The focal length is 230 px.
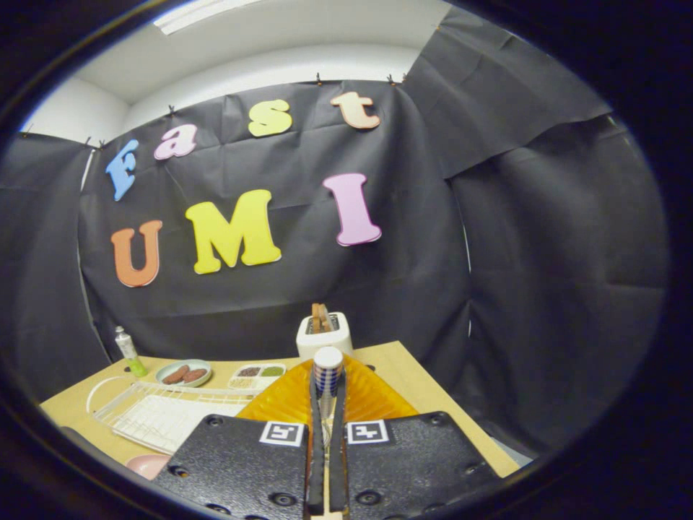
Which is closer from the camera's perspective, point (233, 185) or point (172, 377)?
point (172, 377)

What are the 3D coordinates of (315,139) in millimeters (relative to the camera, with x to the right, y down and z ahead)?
(-115, -566, 827)

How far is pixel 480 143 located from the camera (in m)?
0.58

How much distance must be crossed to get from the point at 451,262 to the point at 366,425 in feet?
2.95

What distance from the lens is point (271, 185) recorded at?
0.80 meters

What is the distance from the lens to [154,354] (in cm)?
66.7

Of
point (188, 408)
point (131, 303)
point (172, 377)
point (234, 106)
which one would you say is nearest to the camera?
point (188, 408)

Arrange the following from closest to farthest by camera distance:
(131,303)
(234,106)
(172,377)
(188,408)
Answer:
(188,408), (172,377), (131,303), (234,106)

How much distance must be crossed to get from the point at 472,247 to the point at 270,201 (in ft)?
2.60

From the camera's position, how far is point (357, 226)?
84.4 centimetres

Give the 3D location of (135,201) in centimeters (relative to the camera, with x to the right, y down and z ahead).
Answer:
(-92.9, -31.6, 67.2)

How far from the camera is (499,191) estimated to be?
588 mm

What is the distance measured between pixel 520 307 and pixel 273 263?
86.1cm

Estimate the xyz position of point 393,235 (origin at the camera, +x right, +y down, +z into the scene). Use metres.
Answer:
(0.181, -0.106, 0.873)

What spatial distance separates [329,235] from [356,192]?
0.718 feet

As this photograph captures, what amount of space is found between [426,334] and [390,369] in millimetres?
413

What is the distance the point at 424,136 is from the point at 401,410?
1.09 metres

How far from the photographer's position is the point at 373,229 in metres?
0.85

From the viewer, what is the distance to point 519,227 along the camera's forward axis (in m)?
0.55

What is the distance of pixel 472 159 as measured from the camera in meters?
0.66

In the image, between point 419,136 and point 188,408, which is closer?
point 188,408

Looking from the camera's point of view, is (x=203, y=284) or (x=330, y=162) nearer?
(x=203, y=284)

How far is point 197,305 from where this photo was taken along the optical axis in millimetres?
730
